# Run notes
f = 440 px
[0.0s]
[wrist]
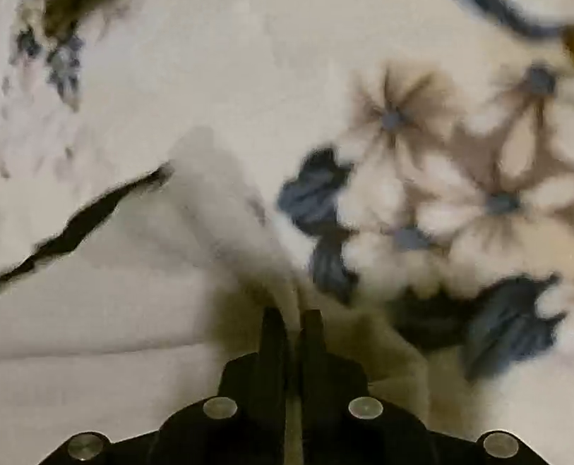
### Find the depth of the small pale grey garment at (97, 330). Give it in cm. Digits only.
17.9

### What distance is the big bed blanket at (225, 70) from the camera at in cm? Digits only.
16.6

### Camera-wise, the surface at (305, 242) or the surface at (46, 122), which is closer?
surface at (305, 242)

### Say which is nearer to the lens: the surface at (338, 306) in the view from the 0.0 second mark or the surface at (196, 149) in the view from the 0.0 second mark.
surface at (338, 306) in the view from the 0.0 second mark

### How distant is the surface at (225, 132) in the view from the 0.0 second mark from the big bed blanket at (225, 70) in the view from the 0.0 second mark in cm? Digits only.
2.7

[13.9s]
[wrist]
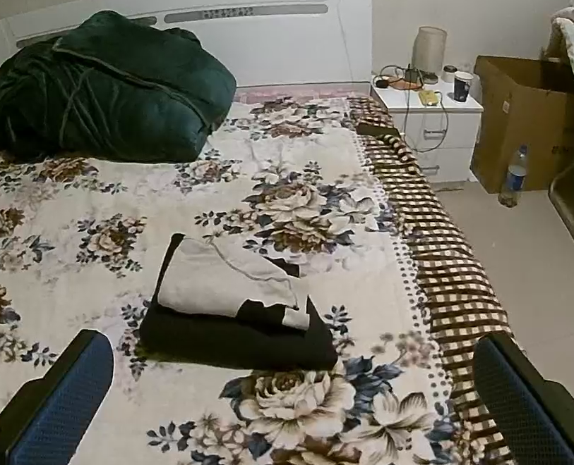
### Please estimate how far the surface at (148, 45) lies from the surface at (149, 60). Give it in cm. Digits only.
10.3

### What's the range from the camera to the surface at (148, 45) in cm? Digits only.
150.5

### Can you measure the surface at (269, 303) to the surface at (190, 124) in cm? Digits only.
82.7

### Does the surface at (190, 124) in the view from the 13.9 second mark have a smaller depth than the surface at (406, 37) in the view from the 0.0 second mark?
no

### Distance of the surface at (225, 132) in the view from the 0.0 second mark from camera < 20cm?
yes

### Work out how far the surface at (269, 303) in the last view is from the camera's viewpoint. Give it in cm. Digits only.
79.0

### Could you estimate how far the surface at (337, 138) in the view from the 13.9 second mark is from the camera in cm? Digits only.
148.8

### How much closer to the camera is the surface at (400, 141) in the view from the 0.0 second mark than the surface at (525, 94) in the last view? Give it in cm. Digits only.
156.6

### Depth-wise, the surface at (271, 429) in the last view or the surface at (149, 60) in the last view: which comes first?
surface at (271, 429) in the last view

